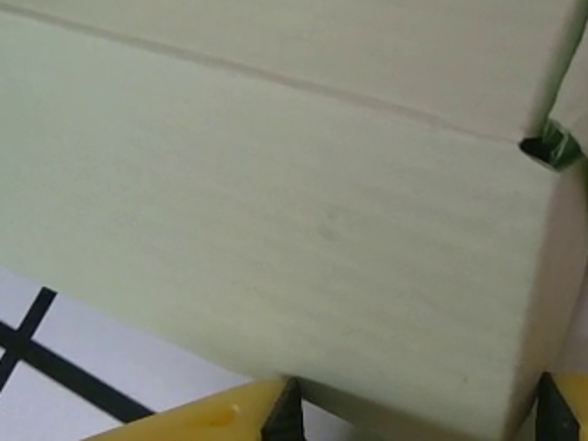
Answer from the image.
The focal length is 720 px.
camera-nearest of point [316, 209] and point [2, 256] = point [316, 209]
dist point [2, 256] to point [556, 97] (mm) = 94
proximity winner point [556, 97] vs point [46, 37] = point [556, 97]
camera depth of point [267, 291] (mm) = 94
point [209, 28] camera depth (mm) = 93
viewer distance to point [356, 186] (mm) = 83
d(point [356, 186], point [209, 28]) (mm) = 29
